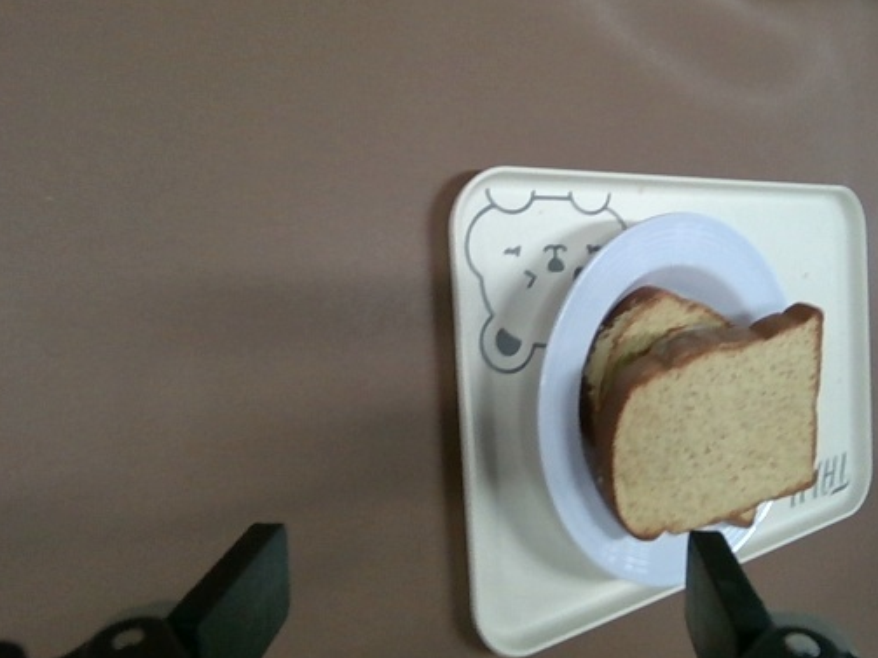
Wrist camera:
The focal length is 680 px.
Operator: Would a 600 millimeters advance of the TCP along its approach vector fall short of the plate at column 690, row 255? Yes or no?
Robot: no
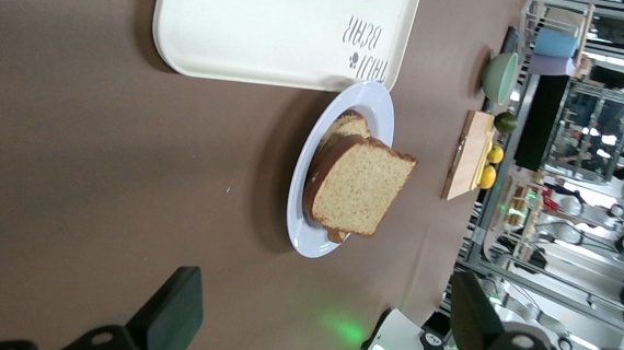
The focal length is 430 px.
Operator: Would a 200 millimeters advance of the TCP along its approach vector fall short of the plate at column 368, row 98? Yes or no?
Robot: yes
